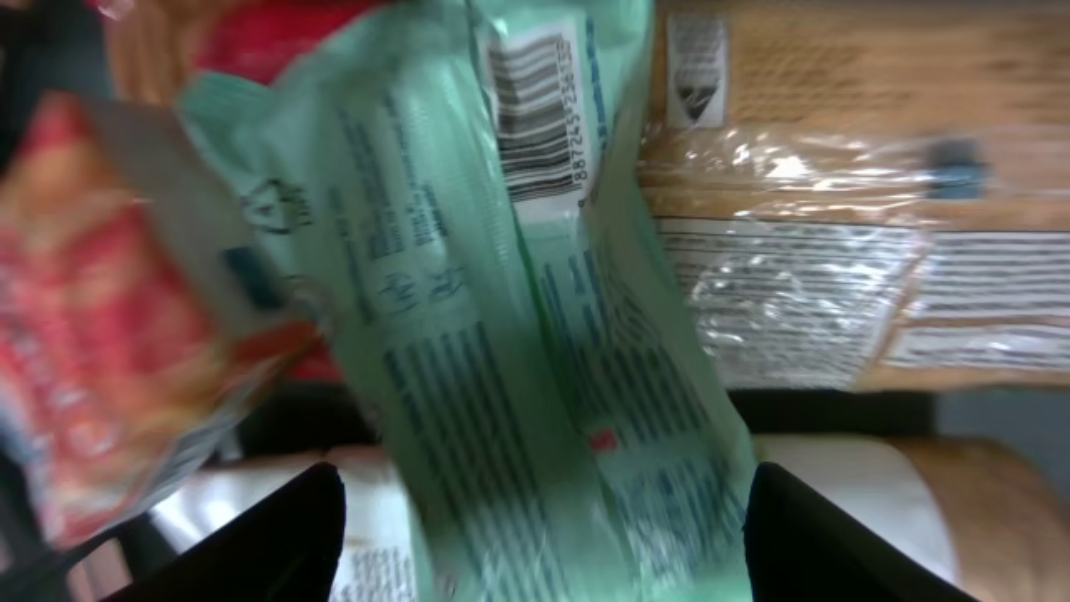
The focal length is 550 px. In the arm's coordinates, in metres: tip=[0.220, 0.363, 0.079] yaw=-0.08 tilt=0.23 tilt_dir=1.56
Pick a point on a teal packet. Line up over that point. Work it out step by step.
Teal packet: pixel (425, 161)
Spot straight below the gripper: (533, 495)
Gap right in the image ≈ -0.018 m
Gap up in the image ≈ 0.057 m
Image right, in the arm's axes = (cos(yaw), sin(yaw)) = (cos(-0.08), sin(-0.08)) = (0.997, -0.080)
Image up, in the arm's axes = (-sin(yaw), cos(yaw)) = (0.080, 0.997)
Move = gap right × image right + gap up × image up = -0.018 × (0.997, -0.080) + 0.057 × (0.080, 0.997) = (-0.013, 0.058) m
Target = tip + move = (0.220, 0.363) + (-0.013, 0.058) = (0.207, 0.421) m
Distance to move = √((-0.013)² + 0.058²) = 0.059 m
Lined up already (within 0.02 m)? 0.059 ≥ 0.02, so no
